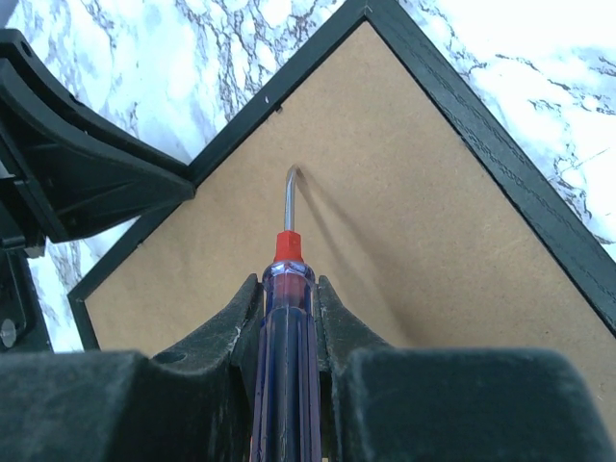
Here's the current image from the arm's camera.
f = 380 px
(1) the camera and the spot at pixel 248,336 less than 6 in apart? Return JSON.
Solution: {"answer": true}
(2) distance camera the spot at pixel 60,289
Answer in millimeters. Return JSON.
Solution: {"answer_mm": 359}
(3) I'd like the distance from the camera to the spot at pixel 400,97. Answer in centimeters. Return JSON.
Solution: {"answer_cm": 18.8}
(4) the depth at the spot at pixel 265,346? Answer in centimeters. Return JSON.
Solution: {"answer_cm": 10.1}
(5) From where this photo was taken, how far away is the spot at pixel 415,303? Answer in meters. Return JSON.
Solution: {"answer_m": 0.181}
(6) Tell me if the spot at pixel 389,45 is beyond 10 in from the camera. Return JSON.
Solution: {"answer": false}
